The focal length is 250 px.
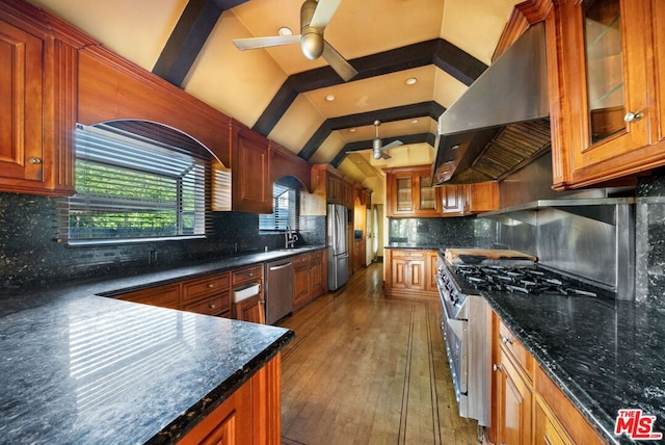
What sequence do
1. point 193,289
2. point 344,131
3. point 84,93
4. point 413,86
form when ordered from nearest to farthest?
point 84,93 → point 193,289 → point 413,86 → point 344,131

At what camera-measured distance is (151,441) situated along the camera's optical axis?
1.32 feet

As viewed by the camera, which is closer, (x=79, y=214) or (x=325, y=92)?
(x=79, y=214)

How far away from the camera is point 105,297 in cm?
135

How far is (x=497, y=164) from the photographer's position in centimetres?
258

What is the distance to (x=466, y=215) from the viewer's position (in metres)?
4.32

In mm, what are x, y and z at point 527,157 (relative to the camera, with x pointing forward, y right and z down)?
(2160, 1685, -562)

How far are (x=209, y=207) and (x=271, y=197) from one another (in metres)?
0.84

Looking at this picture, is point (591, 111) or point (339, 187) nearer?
point (591, 111)

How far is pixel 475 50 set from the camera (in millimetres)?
2209

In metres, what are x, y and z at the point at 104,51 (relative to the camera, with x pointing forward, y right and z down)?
(1.61, -1.47, -1.10)

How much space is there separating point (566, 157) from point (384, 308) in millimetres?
3219

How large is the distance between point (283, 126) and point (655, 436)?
3883 millimetres

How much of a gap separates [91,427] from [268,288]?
2582 mm

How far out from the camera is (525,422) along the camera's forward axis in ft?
3.22

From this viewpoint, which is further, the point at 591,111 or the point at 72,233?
the point at 72,233

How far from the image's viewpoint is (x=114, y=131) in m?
1.90

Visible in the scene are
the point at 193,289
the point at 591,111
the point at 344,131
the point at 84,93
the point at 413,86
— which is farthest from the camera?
the point at 344,131

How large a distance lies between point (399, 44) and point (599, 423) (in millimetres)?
2922

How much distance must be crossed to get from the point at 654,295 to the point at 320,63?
310cm

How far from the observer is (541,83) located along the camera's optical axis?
1.17 metres

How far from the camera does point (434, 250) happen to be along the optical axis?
14.1 ft

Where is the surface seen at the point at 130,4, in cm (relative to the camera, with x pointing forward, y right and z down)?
(165, -133, -144)
